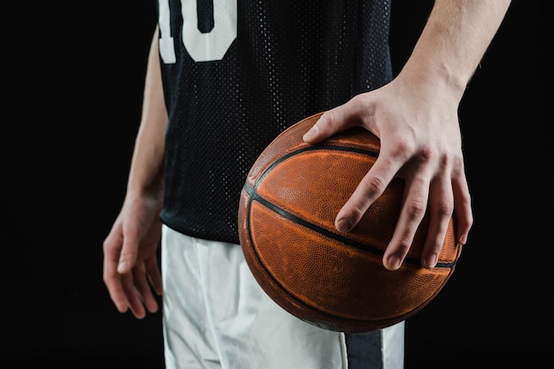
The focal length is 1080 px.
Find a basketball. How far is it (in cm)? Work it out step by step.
Position in the image: (316, 242)
Edge pixels: (261, 154), (404, 319)
Span in pixels = √((404 − 261)² + (319 − 154)²) = 218 px
Real span ≈ 23.8 cm
Distance from the camera = focal length × real span ÷ span in pixels = 1080 × 23.8 ÷ 218 = 117.9 cm
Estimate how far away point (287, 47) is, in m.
1.354
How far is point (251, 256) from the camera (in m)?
1.243
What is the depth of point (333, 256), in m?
1.165
